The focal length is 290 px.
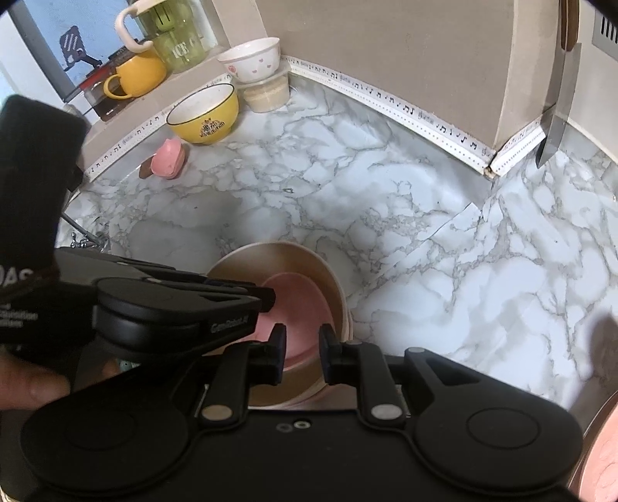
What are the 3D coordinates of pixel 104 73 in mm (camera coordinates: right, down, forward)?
(-374, -354, 349)

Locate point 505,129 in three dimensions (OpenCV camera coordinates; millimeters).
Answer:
(202, -134, 212)

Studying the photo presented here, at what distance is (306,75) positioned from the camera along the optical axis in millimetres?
417

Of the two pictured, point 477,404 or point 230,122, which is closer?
point 477,404

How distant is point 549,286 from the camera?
8.63 inches

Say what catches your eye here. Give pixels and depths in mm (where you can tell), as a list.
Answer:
- knife (556,115)
- marble counter (463,270): 254 mm

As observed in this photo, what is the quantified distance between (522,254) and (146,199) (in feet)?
1.80

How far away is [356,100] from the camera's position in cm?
35.5

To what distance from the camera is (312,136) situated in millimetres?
407

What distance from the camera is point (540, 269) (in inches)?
9.06

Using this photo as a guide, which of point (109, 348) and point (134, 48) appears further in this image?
point (134, 48)

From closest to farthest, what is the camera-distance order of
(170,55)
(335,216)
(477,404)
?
(477,404) < (335,216) < (170,55)

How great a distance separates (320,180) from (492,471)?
352 millimetres

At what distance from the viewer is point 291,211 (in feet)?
1.11

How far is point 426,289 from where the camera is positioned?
0.836 feet

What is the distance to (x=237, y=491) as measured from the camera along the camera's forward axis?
0.04m

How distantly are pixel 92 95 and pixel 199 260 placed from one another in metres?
0.42

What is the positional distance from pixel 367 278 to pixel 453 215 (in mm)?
124
